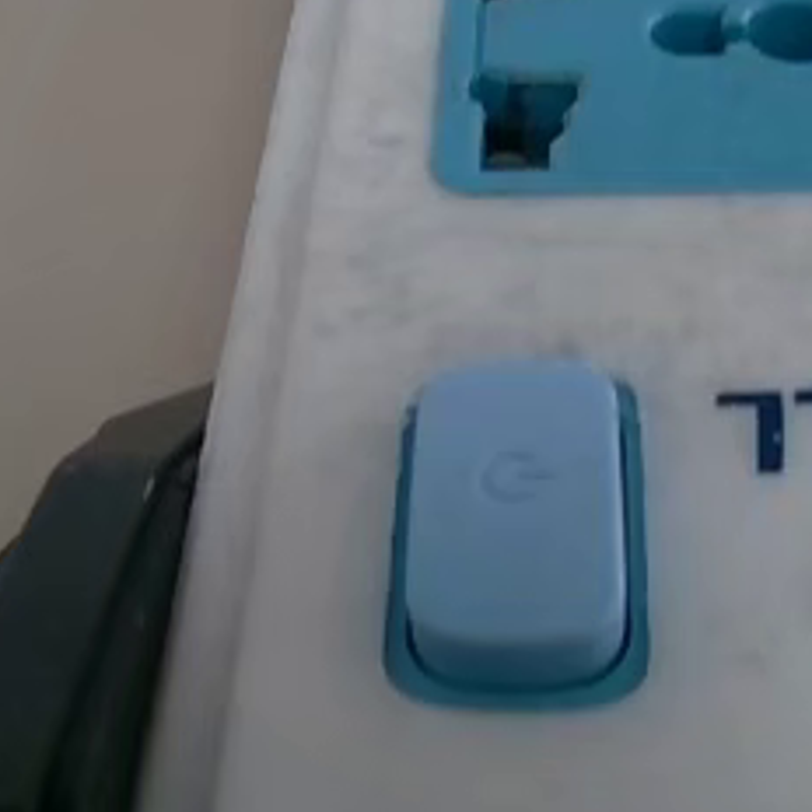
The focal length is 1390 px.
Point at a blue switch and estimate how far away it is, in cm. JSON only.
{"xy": [516, 607], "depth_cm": 6.3}
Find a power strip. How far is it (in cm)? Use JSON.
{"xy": [726, 645], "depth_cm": 6.5}
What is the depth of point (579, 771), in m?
0.061
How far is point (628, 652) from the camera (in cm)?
6.5
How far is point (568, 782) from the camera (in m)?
0.061
